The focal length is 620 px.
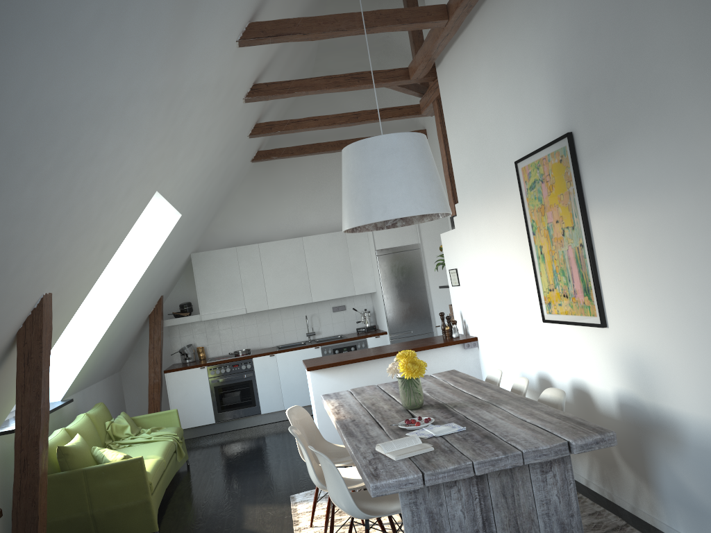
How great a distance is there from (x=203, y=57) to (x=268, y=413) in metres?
5.16

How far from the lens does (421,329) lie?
8.26 meters

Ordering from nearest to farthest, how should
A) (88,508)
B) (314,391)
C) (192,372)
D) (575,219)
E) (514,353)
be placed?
(575,219) < (88,508) < (514,353) < (314,391) < (192,372)

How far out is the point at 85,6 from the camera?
2.34m

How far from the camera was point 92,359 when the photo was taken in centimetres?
626

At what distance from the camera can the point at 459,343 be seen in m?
5.96

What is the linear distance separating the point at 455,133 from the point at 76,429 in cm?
425

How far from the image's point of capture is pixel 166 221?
6.22 metres

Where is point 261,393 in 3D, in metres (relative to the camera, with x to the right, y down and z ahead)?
(-1.22, 1.64, 7.95)

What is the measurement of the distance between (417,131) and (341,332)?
307cm

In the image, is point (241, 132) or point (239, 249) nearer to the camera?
point (241, 132)

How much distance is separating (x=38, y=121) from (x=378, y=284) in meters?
6.11

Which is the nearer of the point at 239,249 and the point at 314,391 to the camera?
the point at 314,391

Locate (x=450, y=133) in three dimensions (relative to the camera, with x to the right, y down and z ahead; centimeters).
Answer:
(90, -126, 584)

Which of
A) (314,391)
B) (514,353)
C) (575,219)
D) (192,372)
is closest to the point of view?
(575,219)

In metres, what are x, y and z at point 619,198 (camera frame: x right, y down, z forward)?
(1.42, -0.37, 3.32)

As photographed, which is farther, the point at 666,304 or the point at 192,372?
the point at 192,372

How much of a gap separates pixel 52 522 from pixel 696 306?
14.4ft

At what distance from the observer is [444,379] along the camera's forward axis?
474 centimetres

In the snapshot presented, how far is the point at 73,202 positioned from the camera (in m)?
3.38

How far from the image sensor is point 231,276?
8.26 metres

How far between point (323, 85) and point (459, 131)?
4.49ft

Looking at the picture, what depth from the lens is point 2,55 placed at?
2.05 metres
